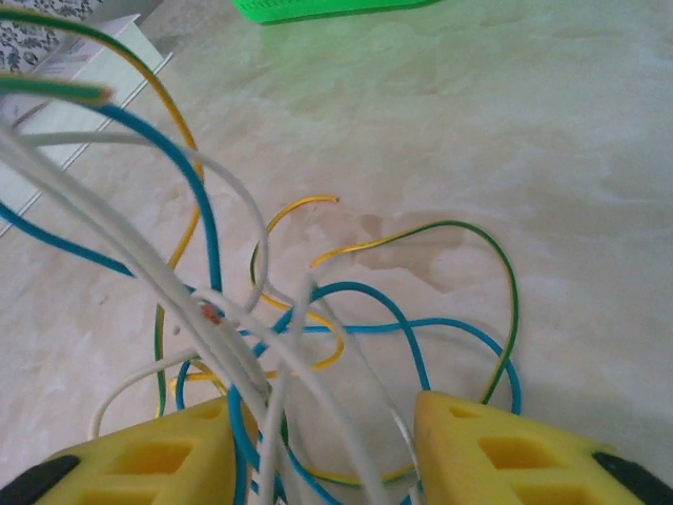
How far is the spot at pixel [445, 297] from me, looking through this camera?
12 cm.
Please report the distance between the lens and the spot at pixel [486, 463].
I'd estimate 6 cm.
Is the spot at pixel [332, 429] or is the spot at pixel [92, 367] the farther one from the camera?
I think the spot at pixel [92, 367].
which one closer to camera, the spot at pixel [79, 424] or the spot at pixel [43, 58]?
The spot at pixel [79, 424] is closest.
Let me know the depth of the spot at pixel [544, 54].
That's 16 cm.
